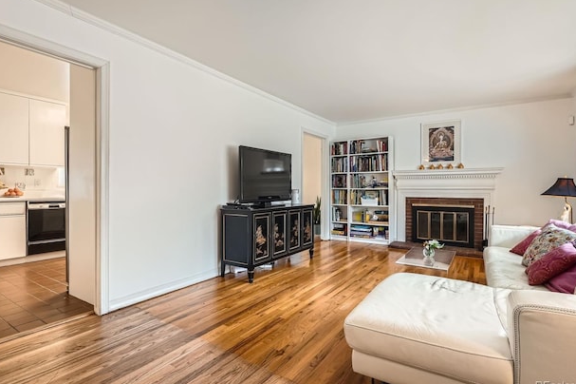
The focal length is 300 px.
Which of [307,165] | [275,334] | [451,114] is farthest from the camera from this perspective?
[307,165]

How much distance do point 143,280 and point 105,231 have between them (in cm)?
60

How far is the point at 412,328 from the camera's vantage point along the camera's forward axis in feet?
4.44

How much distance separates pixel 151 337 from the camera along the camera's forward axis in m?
2.13

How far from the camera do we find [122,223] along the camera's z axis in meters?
2.65

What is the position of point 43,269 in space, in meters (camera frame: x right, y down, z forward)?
(-3.15, 1.00, 3.98)

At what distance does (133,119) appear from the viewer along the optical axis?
2728 millimetres

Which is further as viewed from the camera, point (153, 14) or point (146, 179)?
point (146, 179)

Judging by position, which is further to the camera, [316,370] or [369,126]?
[369,126]

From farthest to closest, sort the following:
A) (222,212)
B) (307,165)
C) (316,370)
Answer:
1. (307,165)
2. (222,212)
3. (316,370)

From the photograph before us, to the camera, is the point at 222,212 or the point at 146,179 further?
the point at 222,212

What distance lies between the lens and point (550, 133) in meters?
4.44

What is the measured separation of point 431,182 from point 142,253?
458cm

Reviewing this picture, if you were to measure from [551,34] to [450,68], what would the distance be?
91 centimetres

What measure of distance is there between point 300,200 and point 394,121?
2453 mm

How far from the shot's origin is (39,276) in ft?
12.0

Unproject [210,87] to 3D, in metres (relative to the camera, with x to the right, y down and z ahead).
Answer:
(-0.88, -1.18, 3.47)

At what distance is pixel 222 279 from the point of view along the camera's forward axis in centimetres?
345

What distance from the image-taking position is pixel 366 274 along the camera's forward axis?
12.0ft

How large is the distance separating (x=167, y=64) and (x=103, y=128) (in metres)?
0.93

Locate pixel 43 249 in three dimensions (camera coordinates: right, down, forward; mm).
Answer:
(-3552, 833, 4481)

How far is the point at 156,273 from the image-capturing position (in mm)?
2930

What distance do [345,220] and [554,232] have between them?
383 centimetres
